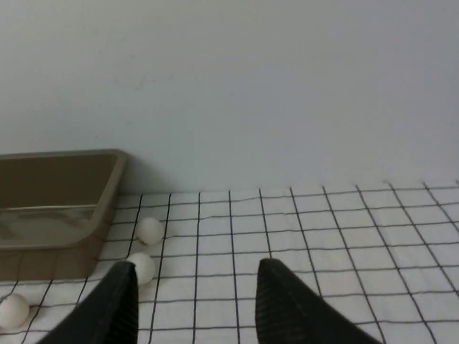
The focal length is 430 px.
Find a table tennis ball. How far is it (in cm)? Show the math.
Location: (145, 273)
Opposite edges: (136, 252), (149, 281)
Span in pixels = √((149 − 136)² + (281 − 252)²) = 32 px
Real span ≈ 3.9 cm
Distance from the camera = focal length × real span / span in pixels = 430 × 3.9 / 32 = 52.4 cm
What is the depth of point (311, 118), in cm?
63.1
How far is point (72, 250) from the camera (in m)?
0.532
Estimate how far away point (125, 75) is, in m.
0.624
